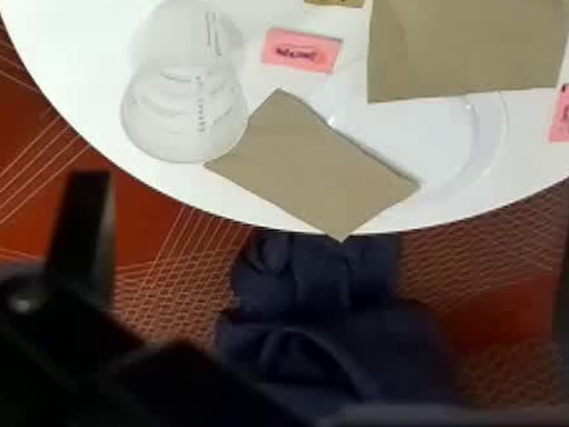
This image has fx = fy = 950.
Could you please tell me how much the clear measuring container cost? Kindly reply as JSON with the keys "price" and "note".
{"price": null, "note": "The photo can't show what the container cost."}
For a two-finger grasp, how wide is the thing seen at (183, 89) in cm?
8.5 centimeters
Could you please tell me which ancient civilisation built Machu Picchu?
The Inca civilisation
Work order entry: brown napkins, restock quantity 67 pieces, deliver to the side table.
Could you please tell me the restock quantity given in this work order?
67 pieces
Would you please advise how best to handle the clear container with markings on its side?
Grip its sides gently and keep it upright.
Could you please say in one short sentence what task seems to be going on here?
A gripper seems to be working over a table set with various items, perhaps to pick up or arrange them.
